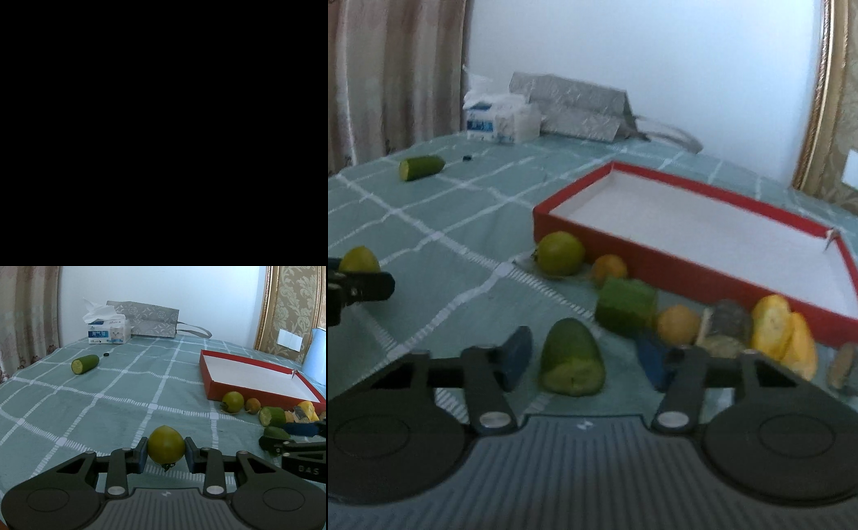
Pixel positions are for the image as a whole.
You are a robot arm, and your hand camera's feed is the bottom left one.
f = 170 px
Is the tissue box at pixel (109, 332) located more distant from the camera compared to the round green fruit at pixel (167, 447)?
yep

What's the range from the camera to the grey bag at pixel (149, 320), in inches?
23.4 in

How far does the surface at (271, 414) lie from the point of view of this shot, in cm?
20.9 cm

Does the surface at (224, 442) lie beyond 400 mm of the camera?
nope

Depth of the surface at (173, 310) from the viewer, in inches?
22.3 in

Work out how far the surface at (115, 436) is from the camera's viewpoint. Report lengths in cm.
19.0 cm

